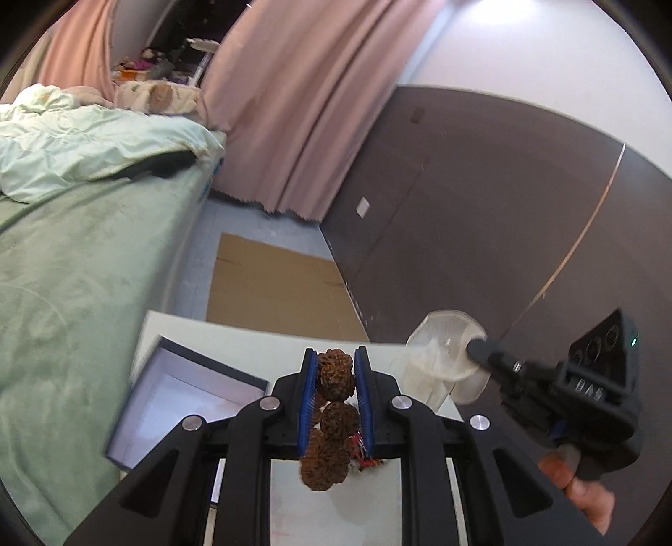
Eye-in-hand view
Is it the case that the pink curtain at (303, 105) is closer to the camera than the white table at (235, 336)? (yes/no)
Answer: No.
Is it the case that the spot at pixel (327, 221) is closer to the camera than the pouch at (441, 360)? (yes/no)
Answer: No.
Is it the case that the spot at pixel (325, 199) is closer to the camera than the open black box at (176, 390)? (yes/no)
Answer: No.
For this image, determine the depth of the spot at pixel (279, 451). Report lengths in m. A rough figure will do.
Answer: 0.07 m.
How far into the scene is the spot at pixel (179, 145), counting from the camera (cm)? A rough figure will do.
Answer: 53 cm.
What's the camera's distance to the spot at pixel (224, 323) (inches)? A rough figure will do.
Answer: 34 in.
